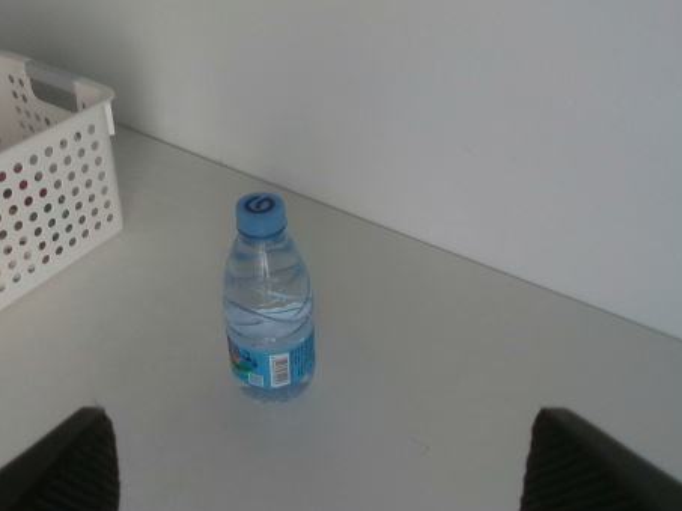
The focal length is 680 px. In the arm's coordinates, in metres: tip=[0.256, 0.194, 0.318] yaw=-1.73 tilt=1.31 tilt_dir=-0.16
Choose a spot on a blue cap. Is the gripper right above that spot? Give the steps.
Blue cap: at (262, 217)
Spot straight below the gripper: below the picture
Offset right in the picture ~ -0.023 m
Offset up in the picture ~ 0.279 m
Picture right, in the arm's axes = (cos(yaw), sin(yaw)) = (cos(-1.73), sin(-1.73)) = (-0.159, -0.987)
Picture up, in the arm's axes = (-sin(yaw), cos(yaw)) = (0.987, -0.159)
Move = offset right * picture right + offset up * picture up = -0.023 * (-0.159, -0.987) + 0.279 * (0.987, -0.159) = (0.279, -0.022) m
New position = tip + move = (0.256, 0.194) + (0.279, -0.022) = (0.535, 0.172) m
Distance to move = sqrt(0.279**2 + (-0.022)**2) = 0.280 m
Lined up (within 0.02 m)? 0.280 >= 0.02, so no
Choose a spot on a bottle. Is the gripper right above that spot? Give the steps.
Bottle: at (268, 300)
Spot straight below the gripper: below the picture
Offset right in the picture ~ -0.021 m
Offset up in the picture ~ 0.272 m
Picture right, in the arm's axes = (cos(yaw), sin(yaw)) = (cos(-1.73), sin(-1.73)) = (-0.159, -0.987)
Picture up, in the arm's axes = (-sin(yaw), cos(yaw)) = (0.987, -0.159)
Move = offset right * picture right + offset up * picture up = -0.021 * (-0.159, -0.987) + 0.272 * (0.987, -0.159) = (0.272, -0.023) m
New position = tip + move = (0.256, 0.194) + (0.272, -0.023) = (0.528, 0.171) m
Distance to move = sqrt(0.272**2 + (-0.023)**2) = 0.273 m
Lined up (within 0.02 m)? 0.273 >= 0.02, so no
